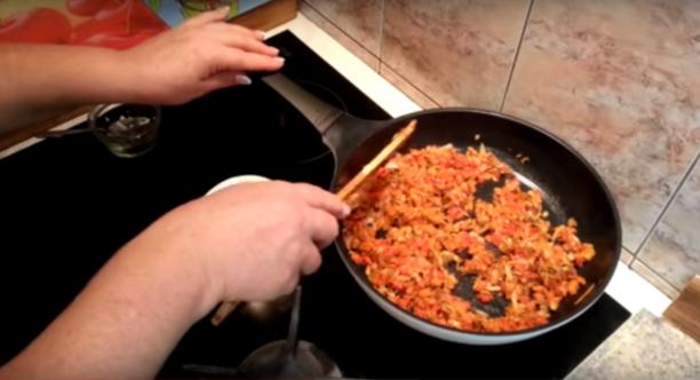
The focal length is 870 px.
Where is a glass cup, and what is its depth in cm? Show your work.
Pixel: (126, 127)
Edge pixels: (89, 121), (157, 132)
Size in pixels = sqrt((157 - 89)^2 + (132 - 121)^2) = 69 px
Actual size ≈ 7.6 cm
Distance from the camera = focal length * actual size / size in pixels = 870 * 7.6 / 69 = 95.8 cm
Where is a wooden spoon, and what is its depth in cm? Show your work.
Pixel: (342, 196)
Edge pixels: (212, 322), (415, 123)
Size in pixels = sqrt((415 - 212)^2 + (322 - 123)^2) = 284 px
Actual size ≈ 27.2 cm
Distance from the camera = focal length * actual size / size in pixels = 870 * 27.2 / 284 = 83.3 cm
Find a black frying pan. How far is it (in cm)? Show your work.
Pixel: (508, 145)
Edge pixels: (264, 80), (618, 255)
Size in pixels = sqrt((618 - 264)^2 + (255 - 80)^2) = 395 px
Actual size ≈ 40.9 cm
Distance from the camera = focal length * actual size / size in pixels = 870 * 40.9 / 395 = 90.1 cm
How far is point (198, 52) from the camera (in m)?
0.815
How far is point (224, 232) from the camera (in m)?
0.685
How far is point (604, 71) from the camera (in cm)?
82.0
